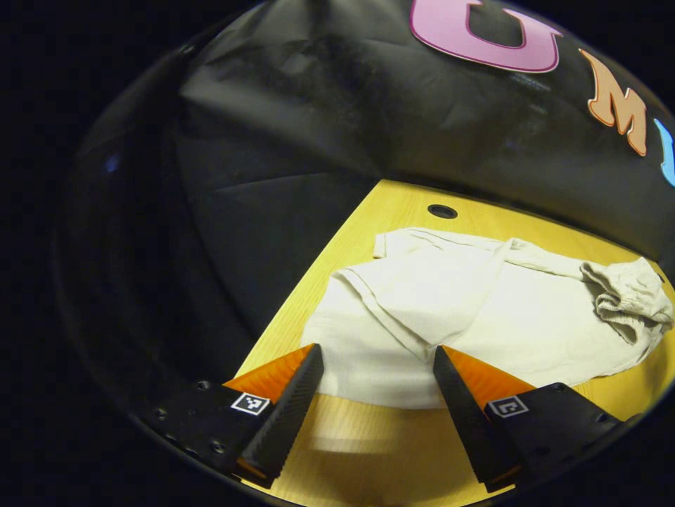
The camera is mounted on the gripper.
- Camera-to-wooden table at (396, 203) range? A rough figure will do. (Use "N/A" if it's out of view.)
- 362 mm.
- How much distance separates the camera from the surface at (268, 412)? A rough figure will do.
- 68 mm.
